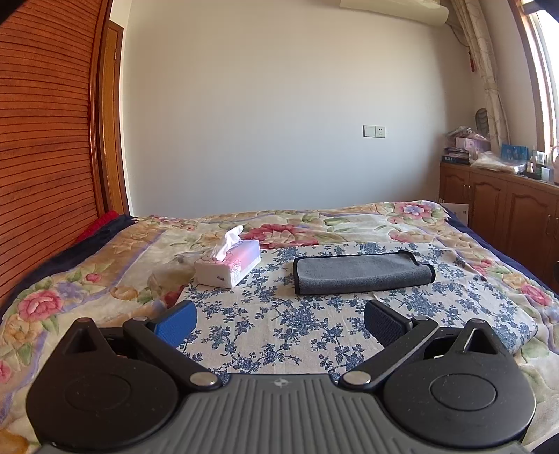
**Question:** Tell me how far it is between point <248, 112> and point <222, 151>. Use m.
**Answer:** Around 0.30 meters, point to point.

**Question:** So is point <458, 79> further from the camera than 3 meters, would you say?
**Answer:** No.

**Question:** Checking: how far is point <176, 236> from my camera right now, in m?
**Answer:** Roughly 0.80 meters.

